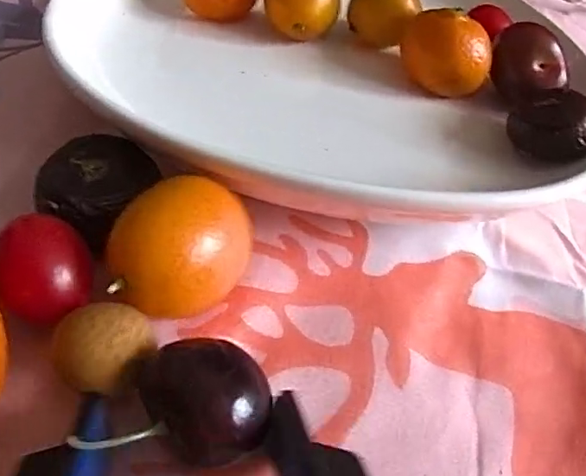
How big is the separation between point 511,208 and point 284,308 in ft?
0.23

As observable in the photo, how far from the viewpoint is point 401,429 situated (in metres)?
0.13

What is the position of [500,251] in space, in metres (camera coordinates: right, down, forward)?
(0.073, 0.004, 0.176)

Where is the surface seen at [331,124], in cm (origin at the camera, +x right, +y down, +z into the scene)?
(1.5, -4.3, 20.0)

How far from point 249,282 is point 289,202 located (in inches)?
1.02

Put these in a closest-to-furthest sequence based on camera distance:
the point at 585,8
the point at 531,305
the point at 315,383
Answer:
the point at 315,383 → the point at 531,305 → the point at 585,8

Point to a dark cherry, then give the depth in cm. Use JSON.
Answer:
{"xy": [208, 391], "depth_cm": 10.5}

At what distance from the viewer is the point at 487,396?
0.453 feet

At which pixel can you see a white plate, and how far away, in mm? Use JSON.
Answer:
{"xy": [244, 115], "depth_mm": 196}

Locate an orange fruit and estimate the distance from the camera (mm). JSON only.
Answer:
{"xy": [178, 246], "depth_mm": 123}

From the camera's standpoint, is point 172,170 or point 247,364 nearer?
point 247,364

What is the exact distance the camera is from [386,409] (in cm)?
13.2

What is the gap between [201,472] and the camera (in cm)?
11.5

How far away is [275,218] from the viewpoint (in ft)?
0.56

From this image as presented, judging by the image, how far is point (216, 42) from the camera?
0.23 meters

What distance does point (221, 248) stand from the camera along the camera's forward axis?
129mm

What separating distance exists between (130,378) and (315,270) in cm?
6.7

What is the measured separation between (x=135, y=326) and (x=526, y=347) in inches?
4.50

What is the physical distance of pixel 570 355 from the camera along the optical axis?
0.15 metres

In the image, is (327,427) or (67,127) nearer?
(327,427)

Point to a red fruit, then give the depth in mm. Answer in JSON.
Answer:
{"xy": [38, 267], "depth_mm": 120}
